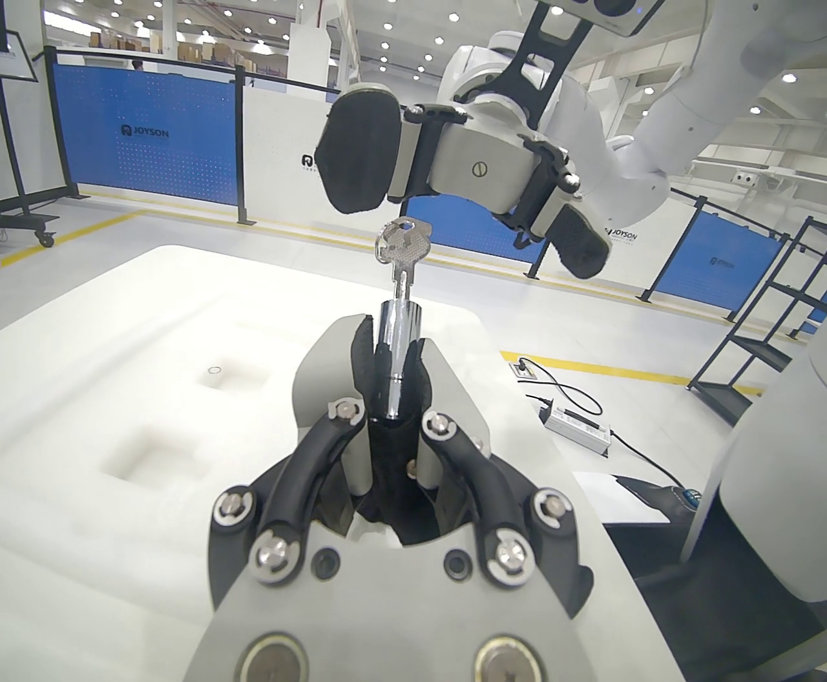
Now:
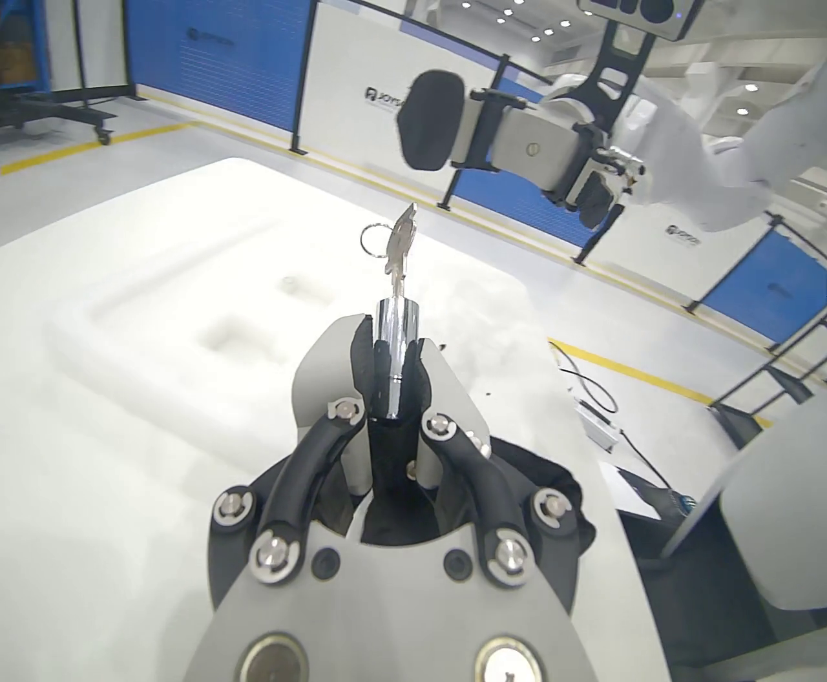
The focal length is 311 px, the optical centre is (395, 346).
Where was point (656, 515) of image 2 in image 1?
[663, 518]
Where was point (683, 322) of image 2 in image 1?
[641, 312]
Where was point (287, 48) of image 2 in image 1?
[221, 131]
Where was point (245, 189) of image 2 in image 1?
[176, 275]
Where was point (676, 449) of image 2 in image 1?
[669, 436]
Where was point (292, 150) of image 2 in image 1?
[240, 222]
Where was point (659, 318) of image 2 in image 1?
[618, 312]
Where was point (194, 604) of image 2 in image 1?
out of view
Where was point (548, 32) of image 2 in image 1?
hidden
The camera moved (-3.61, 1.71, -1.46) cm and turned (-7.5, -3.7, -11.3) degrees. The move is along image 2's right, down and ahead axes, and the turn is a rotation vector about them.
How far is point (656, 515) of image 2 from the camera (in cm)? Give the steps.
Match in image 1: (663, 518)
Lens distortion: too large to triangulate
Depth by eye ≈ 58.0 cm
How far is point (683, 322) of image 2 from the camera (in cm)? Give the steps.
Match in image 1: (641, 312)
Lens distortion: too large to triangulate
Depth by eye ≈ 277.8 cm
